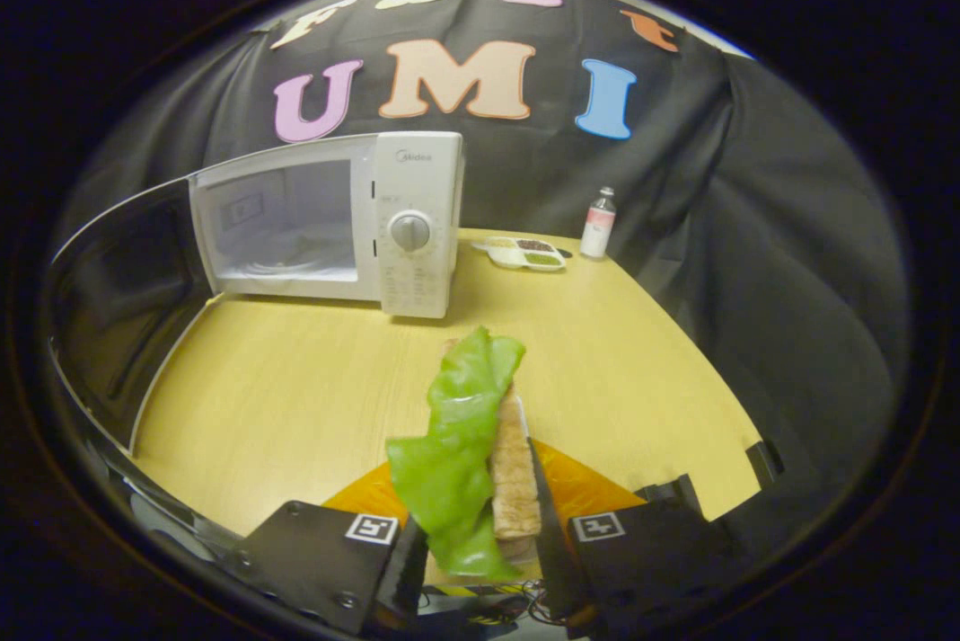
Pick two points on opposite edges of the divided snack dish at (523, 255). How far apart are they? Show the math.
Actual span ≈ 18.4 cm
Opposite edges: (478, 250), (564, 257)
Apparent span = √((564 - 478)² + (257 - 250)²) = 86 px
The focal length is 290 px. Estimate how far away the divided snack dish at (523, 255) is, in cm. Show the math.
Depth = focal length × actual span / apparent span = 290 × 18.4 / 86 = 62.0 cm
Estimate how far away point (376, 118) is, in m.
0.501
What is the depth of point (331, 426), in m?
0.224
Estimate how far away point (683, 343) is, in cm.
39.0
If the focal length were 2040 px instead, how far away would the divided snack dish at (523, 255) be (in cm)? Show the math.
Depth = focal length × actual span / apparent span = 2040 × 18.4 / 86 = 436.5 cm
